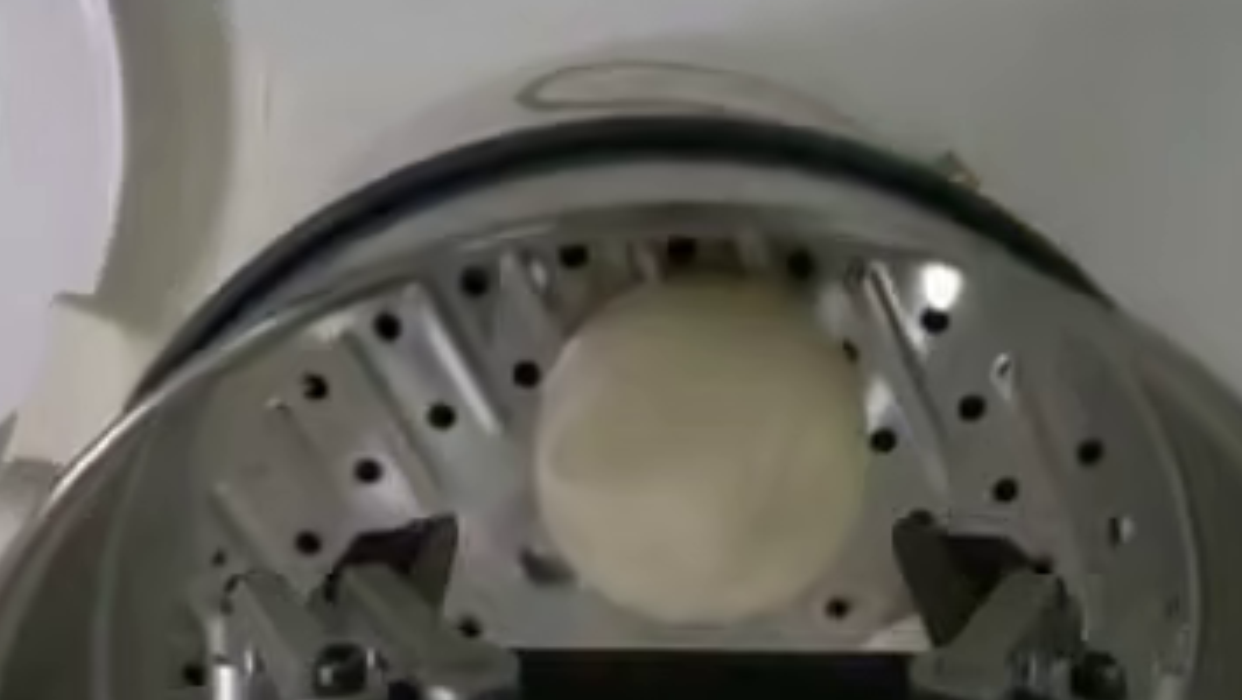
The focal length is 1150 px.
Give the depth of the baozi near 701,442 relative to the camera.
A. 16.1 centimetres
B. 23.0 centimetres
B
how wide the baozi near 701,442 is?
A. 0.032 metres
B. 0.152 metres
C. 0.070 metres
C
